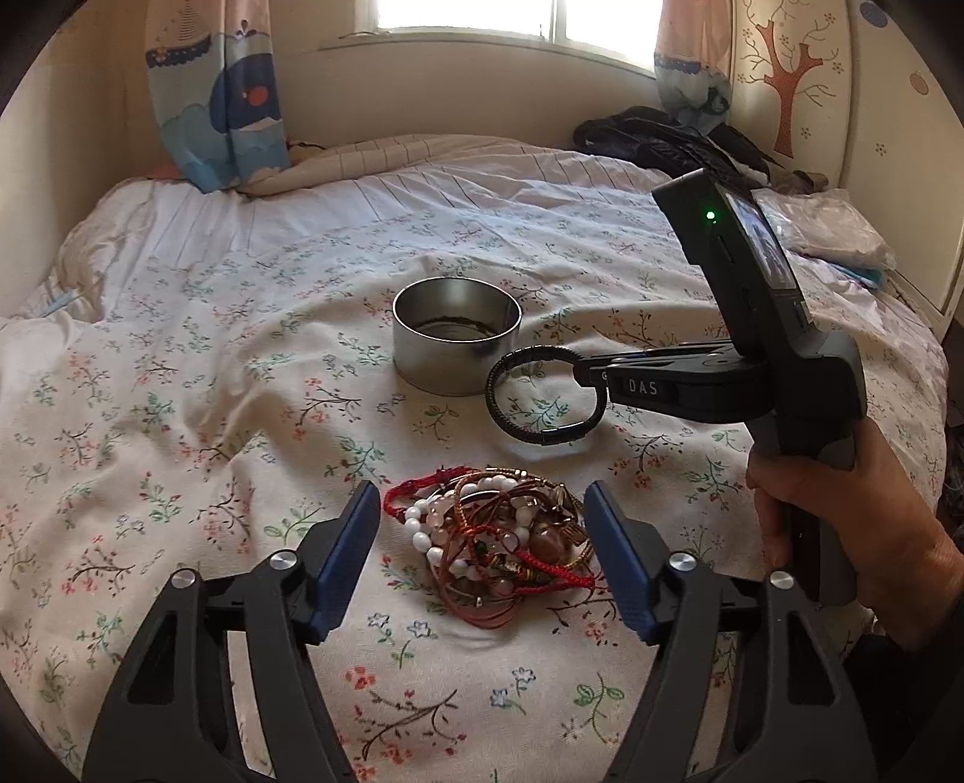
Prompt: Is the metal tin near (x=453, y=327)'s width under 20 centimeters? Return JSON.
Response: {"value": true}

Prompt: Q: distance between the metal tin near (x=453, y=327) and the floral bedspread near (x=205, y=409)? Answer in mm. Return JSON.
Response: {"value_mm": 231}

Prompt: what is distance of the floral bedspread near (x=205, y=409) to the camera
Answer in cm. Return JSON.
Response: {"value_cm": 24.9}

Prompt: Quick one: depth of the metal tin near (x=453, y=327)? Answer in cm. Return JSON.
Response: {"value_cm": 32.6}

